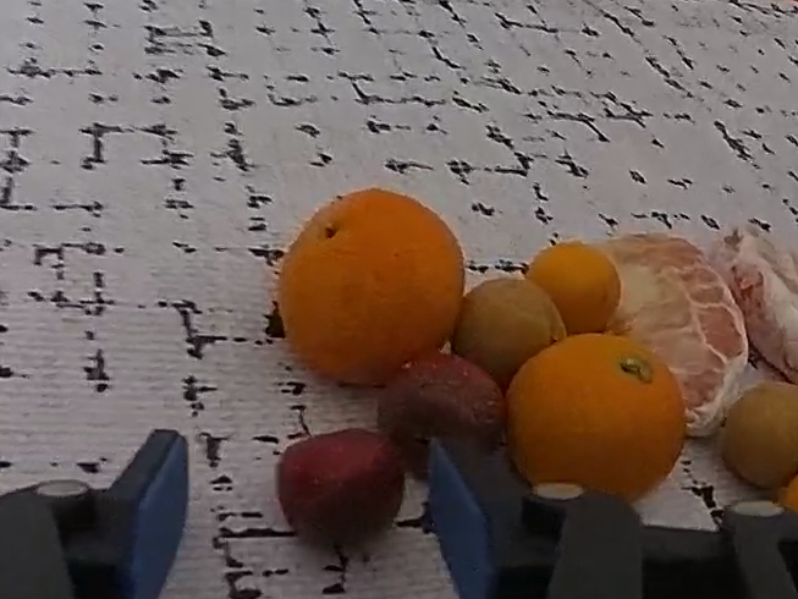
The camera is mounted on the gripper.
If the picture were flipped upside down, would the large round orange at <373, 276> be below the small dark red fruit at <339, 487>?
Yes.
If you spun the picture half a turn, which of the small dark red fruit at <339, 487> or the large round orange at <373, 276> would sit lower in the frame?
The large round orange.
